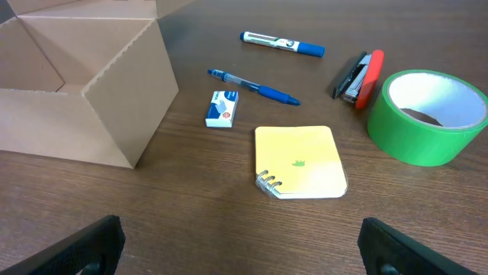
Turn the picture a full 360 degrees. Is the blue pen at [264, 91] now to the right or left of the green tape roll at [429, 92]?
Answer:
Left.
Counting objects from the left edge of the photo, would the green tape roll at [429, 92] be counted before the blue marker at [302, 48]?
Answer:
No.
